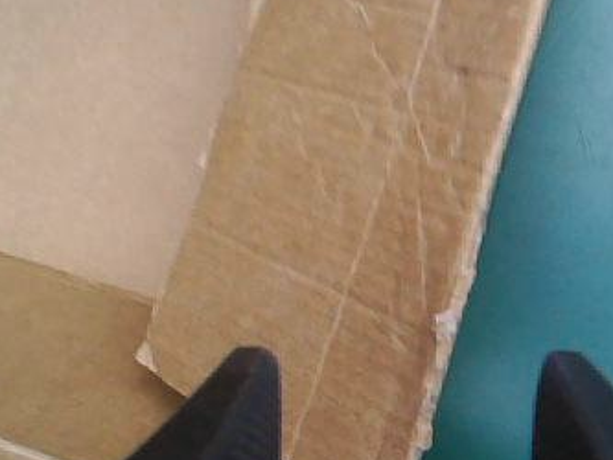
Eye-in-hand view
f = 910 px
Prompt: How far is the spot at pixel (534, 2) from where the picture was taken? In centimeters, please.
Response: That's 16.4 cm.

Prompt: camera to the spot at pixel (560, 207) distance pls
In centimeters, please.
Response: 29.2 cm from the camera.

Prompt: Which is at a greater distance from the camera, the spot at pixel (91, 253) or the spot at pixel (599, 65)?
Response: The spot at pixel (91, 253), by depth.

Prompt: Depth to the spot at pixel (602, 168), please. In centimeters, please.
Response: 28.8 cm, roughly.

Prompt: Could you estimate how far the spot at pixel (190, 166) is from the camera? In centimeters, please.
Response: 32.1 cm or so.

